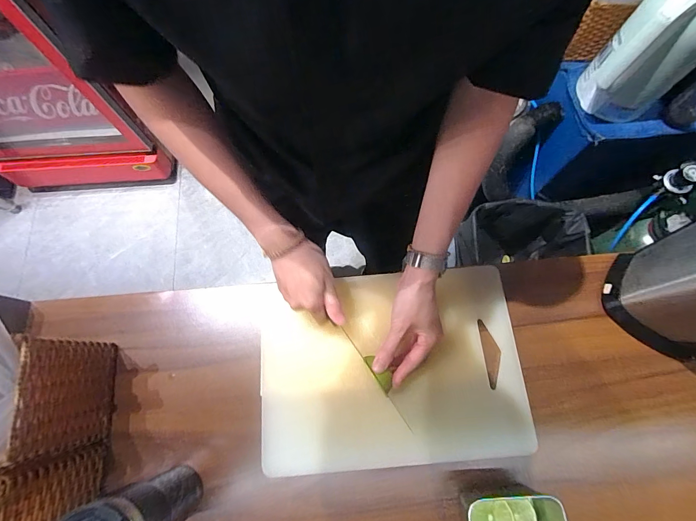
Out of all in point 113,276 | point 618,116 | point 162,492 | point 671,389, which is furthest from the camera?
point 113,276

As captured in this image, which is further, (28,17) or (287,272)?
(28,17)

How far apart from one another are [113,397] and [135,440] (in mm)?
63

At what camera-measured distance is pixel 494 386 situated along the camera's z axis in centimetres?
45.0

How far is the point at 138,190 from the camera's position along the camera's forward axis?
4.670ft

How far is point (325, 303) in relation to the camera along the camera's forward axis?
41.4 cm

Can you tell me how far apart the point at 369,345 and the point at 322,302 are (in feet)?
0.356

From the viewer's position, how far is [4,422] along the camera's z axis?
1.027 ft

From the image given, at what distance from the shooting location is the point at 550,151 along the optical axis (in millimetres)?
880

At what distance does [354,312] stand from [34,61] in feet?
4.326

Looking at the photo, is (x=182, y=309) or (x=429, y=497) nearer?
(x=429, y=497)

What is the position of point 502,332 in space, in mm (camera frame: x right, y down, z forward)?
(216, 100, 469)

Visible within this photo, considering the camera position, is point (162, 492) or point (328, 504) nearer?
point (162, 492)

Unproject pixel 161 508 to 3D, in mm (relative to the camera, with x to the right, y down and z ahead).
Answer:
(-179, 238, 329)

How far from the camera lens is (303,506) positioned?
0.417 metres

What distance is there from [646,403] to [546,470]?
16.7 centimetres

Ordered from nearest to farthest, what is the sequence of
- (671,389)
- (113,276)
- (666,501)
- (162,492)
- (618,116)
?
(162,492)
(666,501)
(671,389)
(618,116)
(113,276)

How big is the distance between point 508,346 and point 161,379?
47.6 centimetres

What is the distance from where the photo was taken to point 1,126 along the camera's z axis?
118.6cm

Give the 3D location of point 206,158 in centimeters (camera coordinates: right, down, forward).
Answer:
(-14.5, -10.5, 34.7)

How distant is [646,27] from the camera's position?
0.583 meters

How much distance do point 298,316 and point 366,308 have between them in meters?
0.098

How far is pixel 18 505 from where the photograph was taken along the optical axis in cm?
31.7
